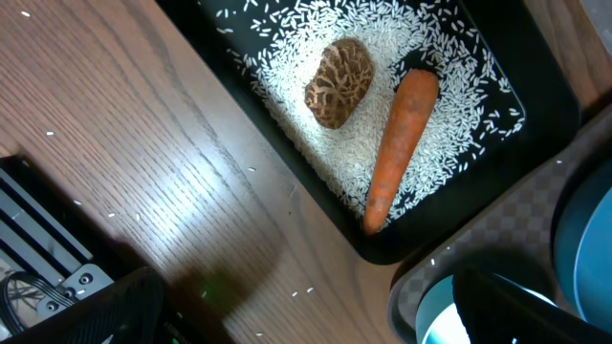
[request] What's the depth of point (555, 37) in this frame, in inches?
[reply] Around 9.5 in.
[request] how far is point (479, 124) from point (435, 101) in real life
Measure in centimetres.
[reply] That's roughly 5.6 cm.
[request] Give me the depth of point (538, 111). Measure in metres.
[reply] Somewhere near 0.236 m.
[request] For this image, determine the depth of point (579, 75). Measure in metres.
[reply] The camera is 0.247 m from point (579, 75).
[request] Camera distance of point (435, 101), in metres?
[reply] Around 0.223 m.
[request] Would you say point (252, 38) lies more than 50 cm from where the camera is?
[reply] no
